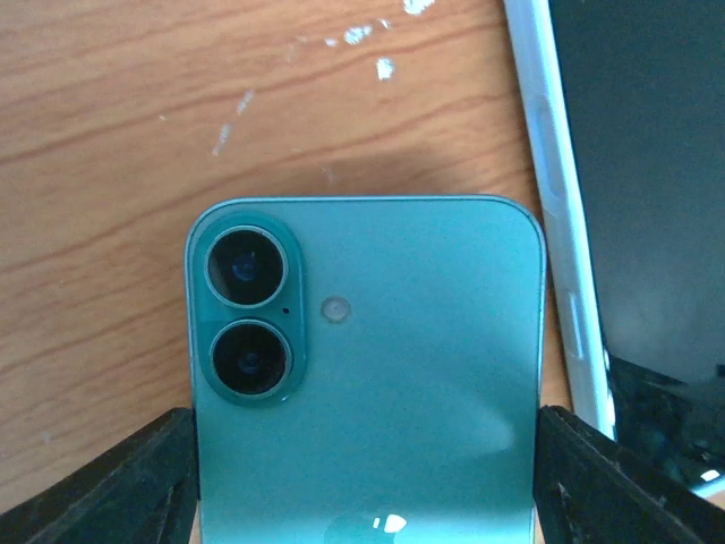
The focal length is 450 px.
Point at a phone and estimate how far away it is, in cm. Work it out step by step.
Position in the image: (366, 329)
Edges: (192, 370), (539, 370)
Size in the image = 539 - 192 = 347 px
Real size ≈ 6.8 cm
Depth = focal length · real size / size in the image = 450 · 6.8 / 347 = 8.8 cm
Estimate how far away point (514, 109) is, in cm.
10.5
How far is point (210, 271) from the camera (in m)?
0.081
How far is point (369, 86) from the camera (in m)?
0.097
